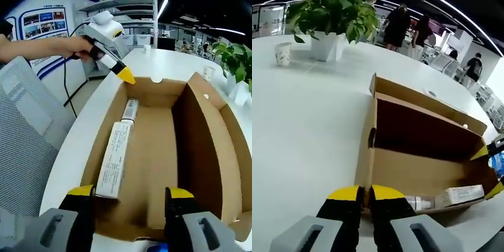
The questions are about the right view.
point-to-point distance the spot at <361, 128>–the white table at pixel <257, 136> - 222 mm
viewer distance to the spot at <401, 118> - 208 mm
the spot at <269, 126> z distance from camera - 192 mm
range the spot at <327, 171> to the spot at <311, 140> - 67 mm
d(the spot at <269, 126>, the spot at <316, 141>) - 113 mm
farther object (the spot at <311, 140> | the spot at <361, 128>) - the spot at <361, 128>
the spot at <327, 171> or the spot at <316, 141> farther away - the spot at <316, 141>
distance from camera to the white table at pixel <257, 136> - 168 mm
